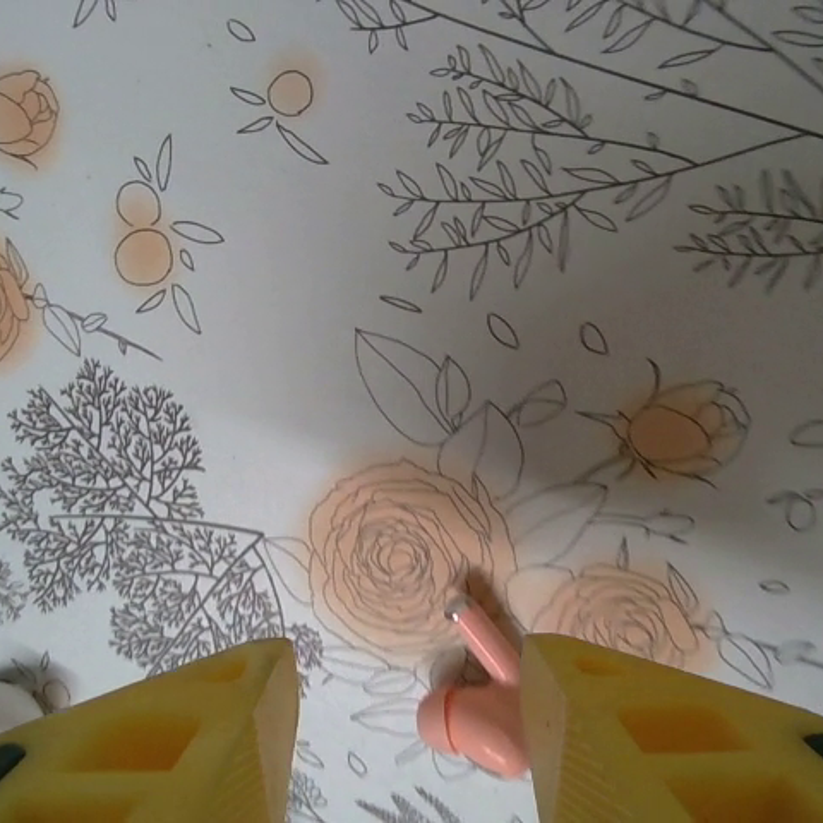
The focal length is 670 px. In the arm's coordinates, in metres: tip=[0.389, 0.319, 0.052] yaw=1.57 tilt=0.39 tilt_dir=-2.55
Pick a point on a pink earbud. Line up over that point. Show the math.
Pink earbud: at (474, 720)
Where the gripper would land: (448, 576)
Gap right in the image ≈ 0.006 m
Gap up in the image ≈ -0.023 m
Image right, in the arm's axes = (cos(yaw), sin(yaw)) = (cos(1.57), sin(1.57)) = (0.001, 1.000)
Image up, in the arm's axes = (-sin(yaw), cos(yaw)) = (-1.000, 0.001)
Move = gap right * image right + gap up * image up = 0.006 * (0.001, 1.000) + (-0.023) * (-1.000, 0.001) = (0.023, 0.006) m
Target = tip + move = (0.389, 0.319) + (0.023, 0.006) = (0.412, 0.325) m
Length of the move = sqrt(0.023^2 + 0.006^2) = 0.024 m
Lined up to begin with (within 0.02 m)? 0.024 >= 0.02, so no
